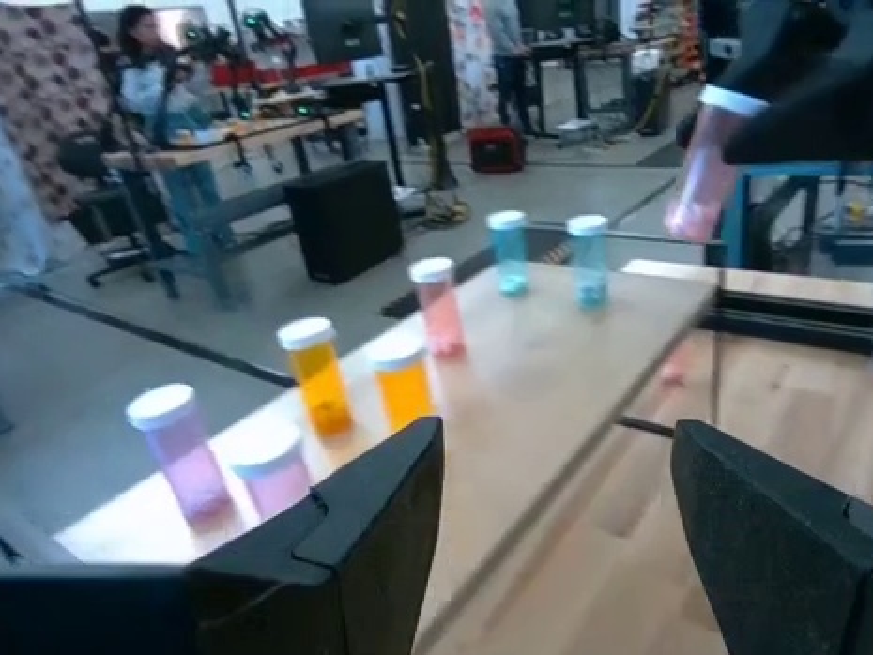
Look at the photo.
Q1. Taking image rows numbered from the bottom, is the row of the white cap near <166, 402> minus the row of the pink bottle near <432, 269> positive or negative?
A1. negative

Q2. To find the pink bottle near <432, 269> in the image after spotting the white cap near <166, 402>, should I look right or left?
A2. right

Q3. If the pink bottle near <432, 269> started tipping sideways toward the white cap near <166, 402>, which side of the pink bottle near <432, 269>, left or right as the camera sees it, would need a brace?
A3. left

